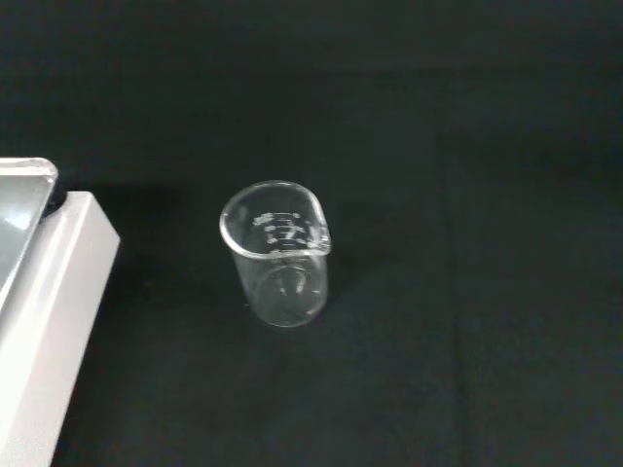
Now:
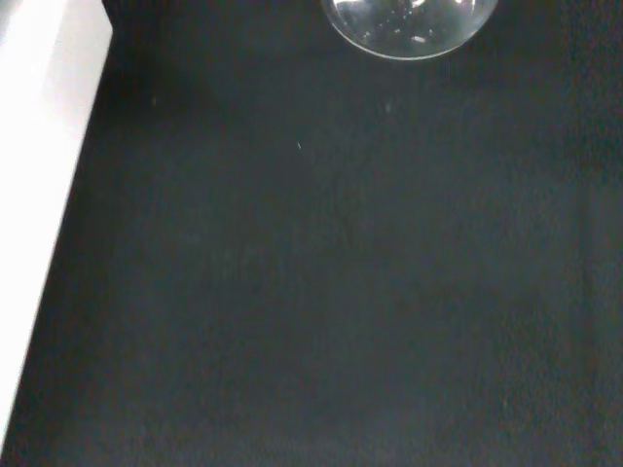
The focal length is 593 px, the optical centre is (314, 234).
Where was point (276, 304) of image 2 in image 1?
[225, 422]
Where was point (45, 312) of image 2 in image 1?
[62, 440]
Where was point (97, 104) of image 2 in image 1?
[107, 291]
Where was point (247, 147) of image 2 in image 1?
[209, 310]
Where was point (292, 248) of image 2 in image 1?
[238, 380]
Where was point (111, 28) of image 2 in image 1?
[119, 238]
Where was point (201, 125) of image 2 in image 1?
[177, 298]
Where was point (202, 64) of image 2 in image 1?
[180, 256]
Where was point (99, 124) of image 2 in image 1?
[108, 305]
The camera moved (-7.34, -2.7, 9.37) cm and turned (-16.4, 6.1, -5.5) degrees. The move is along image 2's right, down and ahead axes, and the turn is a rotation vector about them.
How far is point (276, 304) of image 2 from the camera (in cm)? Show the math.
Same point in image 1: (225, 422)
Lens distortion: small
Corrected for the turn = (225, 422) rotated by (16.4, -6.1, 5.5) degrees = (155, 237)
Parallax in x = 155 - 276 = -121 px
Pixels from centre = 155 - 314 = -159 px
Depth = (focal length · move right - pixels from centre · move ahead) / parallax = (593 · (-7.34) - (-159) · 9.37) / (-121) = (-4352.62 - (-1489.83)) / (-121) = -2862.79 / (-121) = 23.7 cm
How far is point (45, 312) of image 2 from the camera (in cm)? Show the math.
Same point in image 1: (62, 440)
Lens distortion: small
Corrected for the turn = (62, 440) rotated by (16.4, -6.1, 5.5) degrees = (-12, 241)
Parallax in y = 241 - 312 = -71 px
Pixels from centre = 241 - 234 = 7 px
Depth = (focal length · move down - pixels from centre · move ahead) / parallax = (593 · (-2.7) - 7 · 9.37) / (-71) = (-1601.1 - 65.59) / (-71) = -1666.69 / (-71) = 23.5 cm
